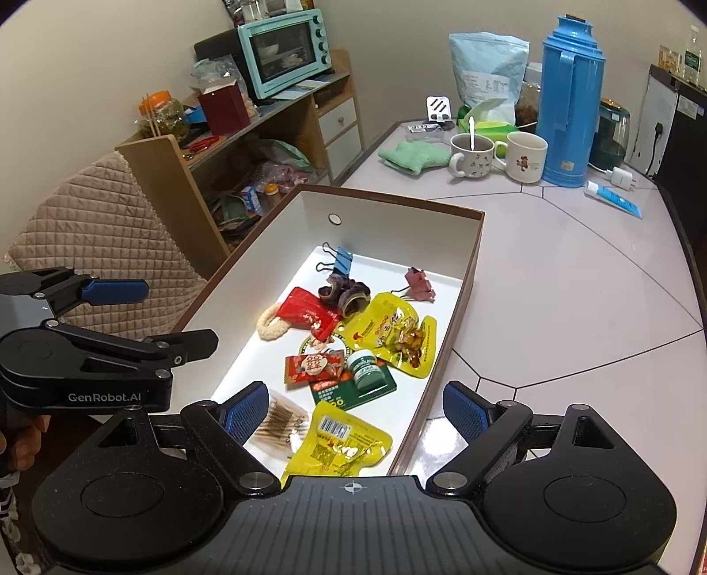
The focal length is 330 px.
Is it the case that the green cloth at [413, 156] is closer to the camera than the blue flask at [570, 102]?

no

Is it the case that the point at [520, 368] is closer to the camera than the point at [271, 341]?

yes

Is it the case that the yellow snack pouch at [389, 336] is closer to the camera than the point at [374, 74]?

yes

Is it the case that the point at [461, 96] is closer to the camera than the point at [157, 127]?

yes

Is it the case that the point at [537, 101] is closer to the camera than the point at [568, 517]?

no

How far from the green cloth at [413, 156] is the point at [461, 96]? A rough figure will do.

roughly 27 centimeters

